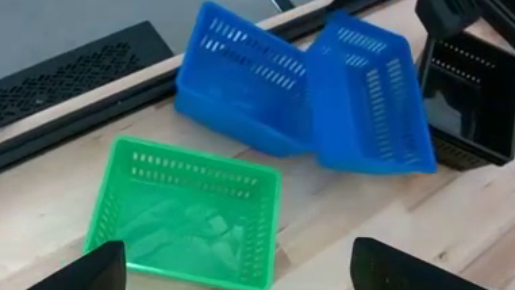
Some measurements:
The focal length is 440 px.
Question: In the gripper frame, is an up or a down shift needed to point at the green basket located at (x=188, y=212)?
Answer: down

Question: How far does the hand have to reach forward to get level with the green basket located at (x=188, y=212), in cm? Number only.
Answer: 30.4

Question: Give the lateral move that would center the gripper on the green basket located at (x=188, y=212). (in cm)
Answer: 2.2 to the left

